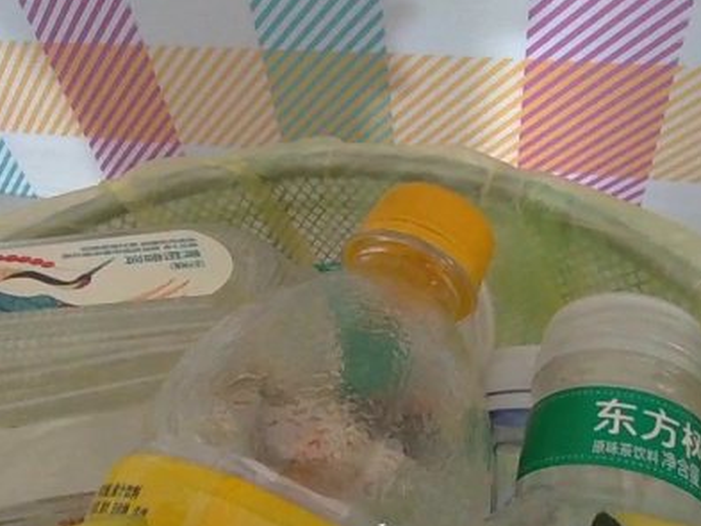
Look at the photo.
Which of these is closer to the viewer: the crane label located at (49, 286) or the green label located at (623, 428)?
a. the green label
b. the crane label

a

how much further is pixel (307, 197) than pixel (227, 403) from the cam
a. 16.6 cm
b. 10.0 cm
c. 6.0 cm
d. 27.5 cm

b

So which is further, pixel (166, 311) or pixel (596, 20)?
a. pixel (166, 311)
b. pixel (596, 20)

b

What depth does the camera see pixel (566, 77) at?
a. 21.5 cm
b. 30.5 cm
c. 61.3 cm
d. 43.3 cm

d

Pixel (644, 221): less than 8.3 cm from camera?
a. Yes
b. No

b

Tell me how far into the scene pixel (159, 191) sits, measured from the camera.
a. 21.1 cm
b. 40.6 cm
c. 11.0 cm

a

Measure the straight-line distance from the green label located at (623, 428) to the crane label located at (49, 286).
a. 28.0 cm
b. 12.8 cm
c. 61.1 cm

b

